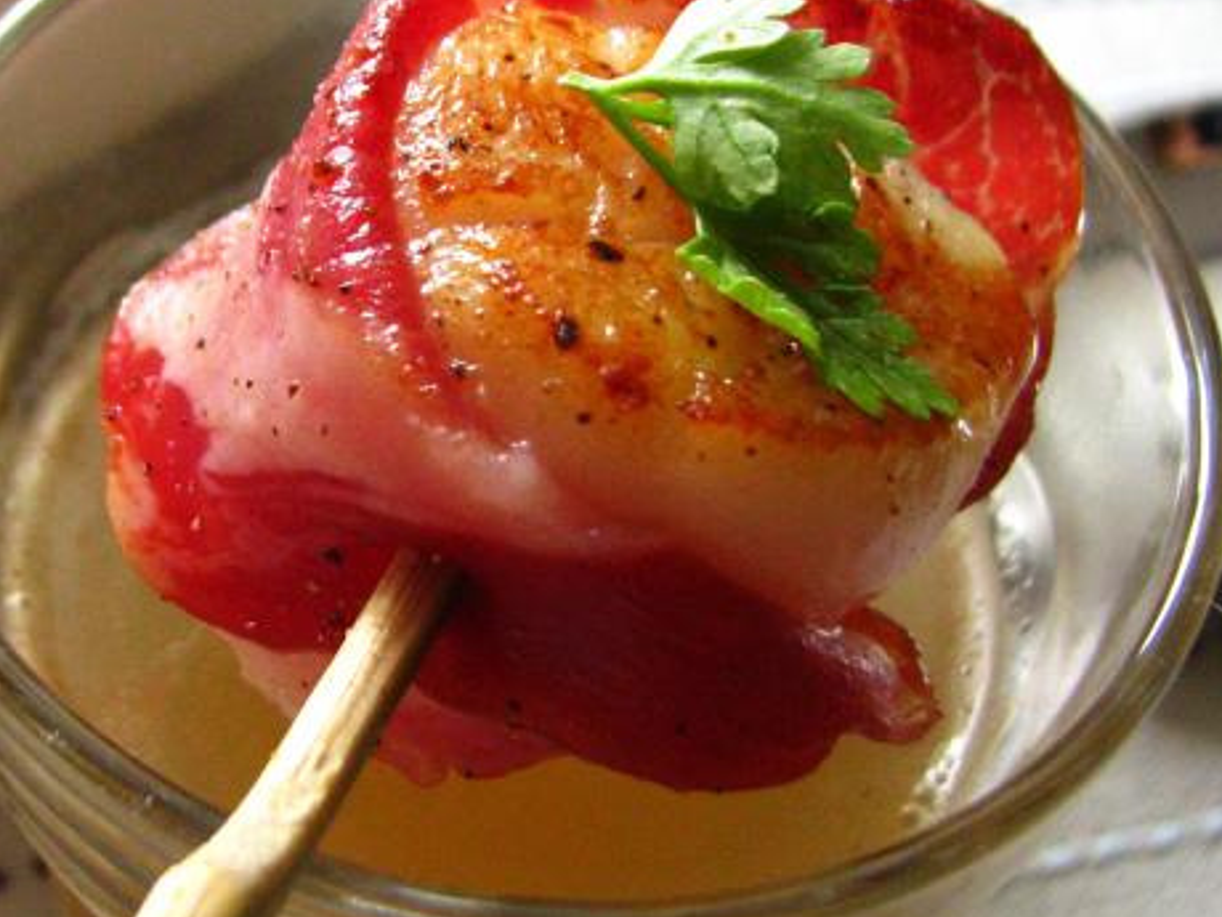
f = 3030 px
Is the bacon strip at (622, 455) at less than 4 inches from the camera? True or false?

false

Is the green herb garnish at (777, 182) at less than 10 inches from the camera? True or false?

true

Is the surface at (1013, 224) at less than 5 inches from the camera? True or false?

false

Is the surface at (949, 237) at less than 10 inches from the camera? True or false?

true

